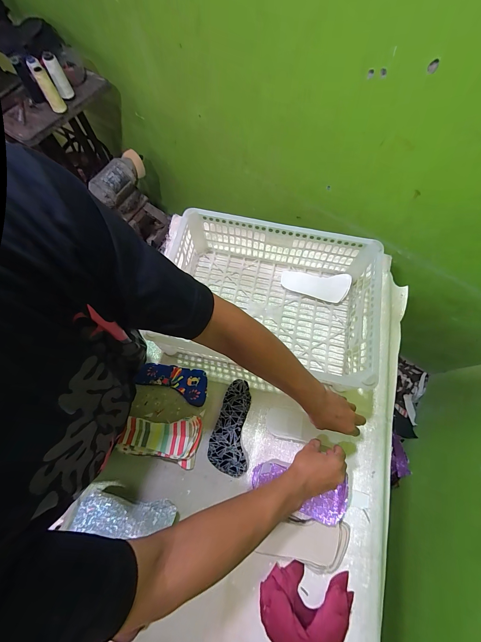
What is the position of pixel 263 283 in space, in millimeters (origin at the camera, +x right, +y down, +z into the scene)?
(62, -99, 677)

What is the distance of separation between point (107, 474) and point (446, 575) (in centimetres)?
98.4

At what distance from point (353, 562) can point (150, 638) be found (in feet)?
1.242

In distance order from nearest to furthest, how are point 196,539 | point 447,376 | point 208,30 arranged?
1. point 196,539
2. point 208,30
3. point 447,376

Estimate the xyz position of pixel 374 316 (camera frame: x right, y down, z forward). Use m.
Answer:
(0.267, -0.010, 0.510)

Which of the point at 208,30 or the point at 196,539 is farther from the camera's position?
the point at 208,30

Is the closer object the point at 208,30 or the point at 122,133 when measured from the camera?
the point at 208,30

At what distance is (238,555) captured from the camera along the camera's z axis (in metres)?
0.323

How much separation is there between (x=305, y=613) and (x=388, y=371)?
1.603 feet

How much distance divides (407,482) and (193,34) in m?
1.663

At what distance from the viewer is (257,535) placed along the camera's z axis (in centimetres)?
34.4

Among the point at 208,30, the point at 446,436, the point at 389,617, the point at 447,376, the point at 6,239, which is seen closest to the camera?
the point at 6,239

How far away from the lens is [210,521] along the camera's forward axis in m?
0.334

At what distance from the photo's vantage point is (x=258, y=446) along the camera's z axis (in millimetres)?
552

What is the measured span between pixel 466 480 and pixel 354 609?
0.629 meters

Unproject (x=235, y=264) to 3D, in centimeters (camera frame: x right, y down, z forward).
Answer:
(-1.3, -15.2, 69.6)

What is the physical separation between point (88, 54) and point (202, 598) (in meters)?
1.665

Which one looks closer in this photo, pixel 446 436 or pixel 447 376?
pixel 446 436

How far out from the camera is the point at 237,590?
477mm

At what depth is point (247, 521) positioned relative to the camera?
336 millimetres

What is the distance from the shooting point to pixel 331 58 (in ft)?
1.848

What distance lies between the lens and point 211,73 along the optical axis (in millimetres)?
757

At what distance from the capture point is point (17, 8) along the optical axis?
980mm
